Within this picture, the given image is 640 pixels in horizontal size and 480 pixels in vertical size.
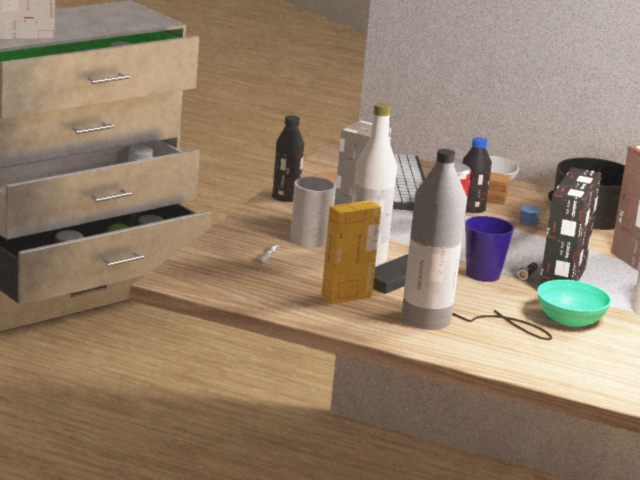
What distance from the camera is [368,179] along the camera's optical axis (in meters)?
3.046

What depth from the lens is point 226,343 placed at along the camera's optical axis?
4.544 m

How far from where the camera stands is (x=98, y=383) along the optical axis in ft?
14.004

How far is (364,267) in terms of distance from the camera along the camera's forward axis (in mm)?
2936

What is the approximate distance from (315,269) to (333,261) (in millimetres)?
169

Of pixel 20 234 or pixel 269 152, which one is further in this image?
pixel 269 152

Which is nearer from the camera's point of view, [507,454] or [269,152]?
[507,454]

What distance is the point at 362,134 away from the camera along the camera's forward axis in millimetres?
3175

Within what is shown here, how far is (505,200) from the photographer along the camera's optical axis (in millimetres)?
3477

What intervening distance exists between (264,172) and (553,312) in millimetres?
2991

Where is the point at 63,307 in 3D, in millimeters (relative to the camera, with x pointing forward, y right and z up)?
(4585, -708, -186)

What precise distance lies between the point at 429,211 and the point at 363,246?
179mm

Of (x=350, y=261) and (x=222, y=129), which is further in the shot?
(x=222, y=129)

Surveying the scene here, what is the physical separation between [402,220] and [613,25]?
701 millimetres

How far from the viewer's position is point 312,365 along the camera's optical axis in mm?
4465

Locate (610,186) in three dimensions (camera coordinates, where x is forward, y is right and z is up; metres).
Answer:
(3.336, 0.583, 0.107)

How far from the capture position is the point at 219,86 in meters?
6.678
